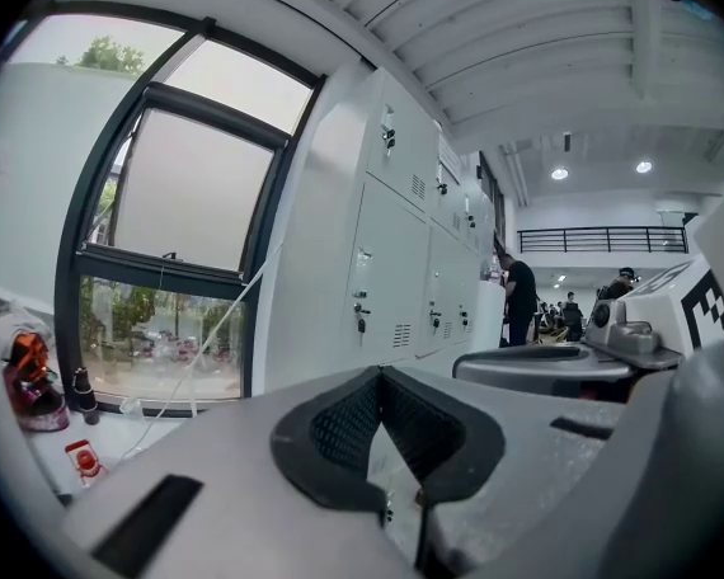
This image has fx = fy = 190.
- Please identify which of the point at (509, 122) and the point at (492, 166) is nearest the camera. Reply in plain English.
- Going with the point at (509, 122).
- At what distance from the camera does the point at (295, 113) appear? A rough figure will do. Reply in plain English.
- I'd estimate 93 centimetres.
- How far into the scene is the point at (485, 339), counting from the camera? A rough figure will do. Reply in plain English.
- Its depth is about 97 centimetres.
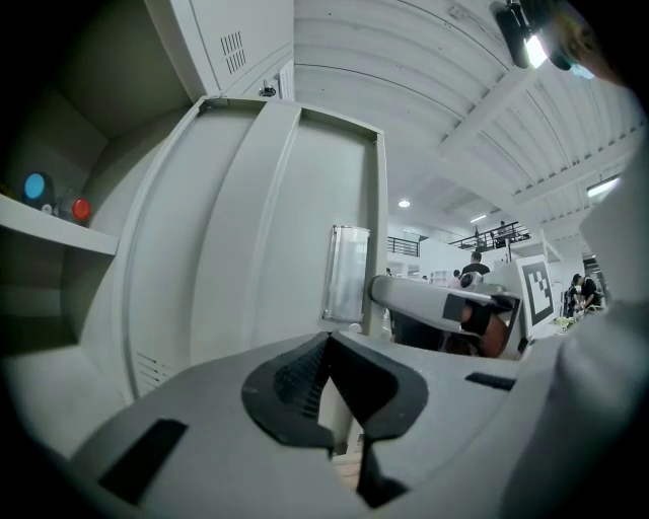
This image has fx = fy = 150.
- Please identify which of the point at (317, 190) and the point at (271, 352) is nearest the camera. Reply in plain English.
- Going with the point at (271, 352).
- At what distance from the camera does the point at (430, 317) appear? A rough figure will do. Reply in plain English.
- I'd estimate 9 centimetres.
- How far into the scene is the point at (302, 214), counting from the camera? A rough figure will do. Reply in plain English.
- Its depth is about 15 centimetres.
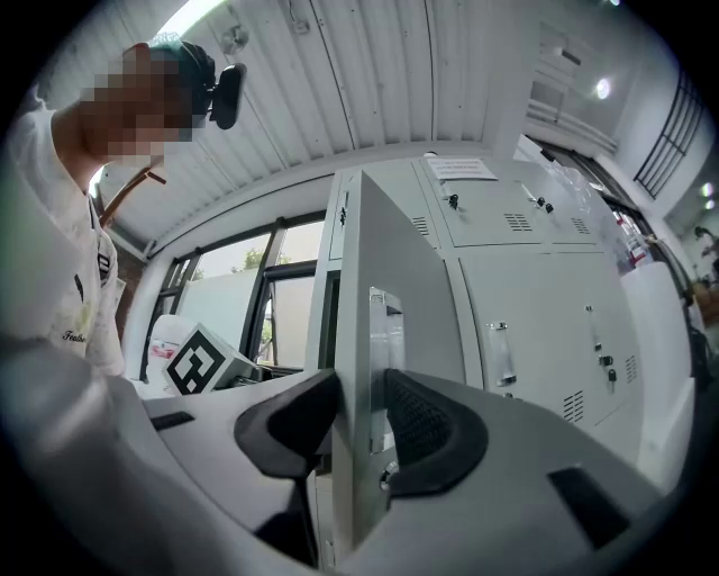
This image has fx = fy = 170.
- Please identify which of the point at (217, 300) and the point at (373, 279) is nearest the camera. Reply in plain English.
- Going with the point at (373, 279).
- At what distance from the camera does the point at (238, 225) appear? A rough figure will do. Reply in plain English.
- I'd estimate 175 centimetres.
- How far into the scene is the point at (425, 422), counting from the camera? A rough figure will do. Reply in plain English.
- Its depth is about 6 centimetres.
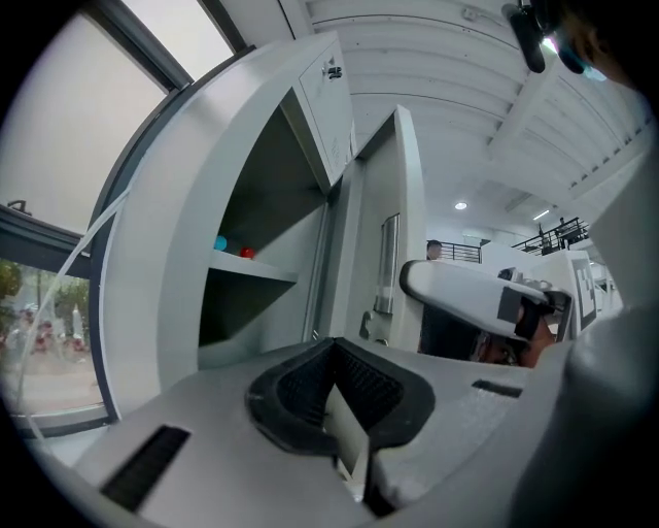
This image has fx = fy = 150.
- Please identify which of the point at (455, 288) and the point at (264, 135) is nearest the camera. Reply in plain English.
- Going with the point at (455, 288).
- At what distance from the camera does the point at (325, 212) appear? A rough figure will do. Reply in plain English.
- I'd estimate 37 centimetres.
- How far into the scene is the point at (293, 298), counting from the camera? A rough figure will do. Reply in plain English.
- Its depth is about 34 centimetres.
